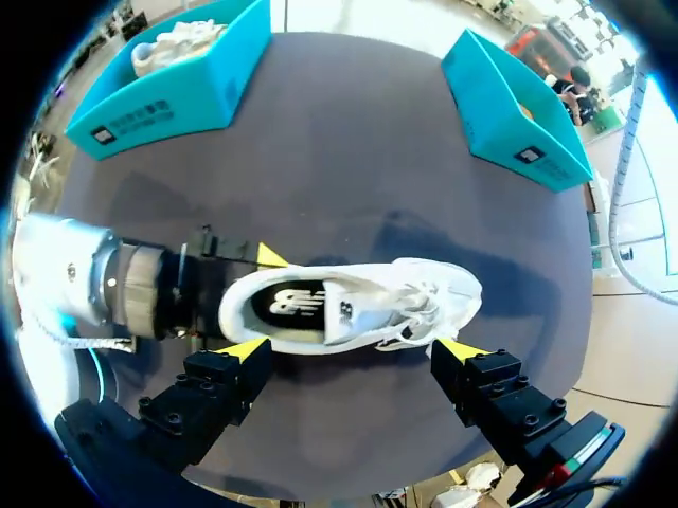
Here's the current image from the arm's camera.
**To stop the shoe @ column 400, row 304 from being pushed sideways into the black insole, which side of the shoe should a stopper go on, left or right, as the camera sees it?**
left

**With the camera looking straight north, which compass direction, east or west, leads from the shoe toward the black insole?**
west

